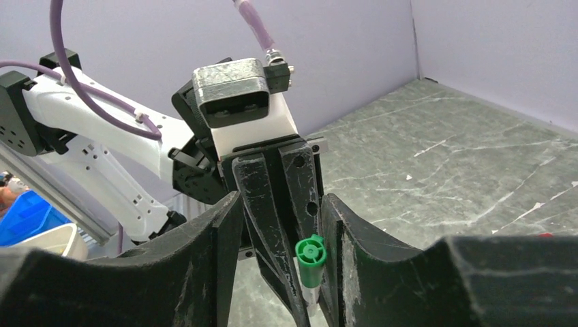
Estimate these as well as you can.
camera-to-spot at pixel (x=412, y=116) distance: 74.7 cm
the spot at pixel (x=355, y=155) distance from lens: 71.1 cm
the spot at pixel (x=423, y=60) camera range: 85.6 cm
larger camera distance the spot at pixel (x=315, y=35) or the spot at pixel (x=471, y=170): the spot at pixel (x=315, y=35)
3D dist the spot at pixel (x=471, y=170) to the spot at pixel (x=355, y=155): 24.6 cm
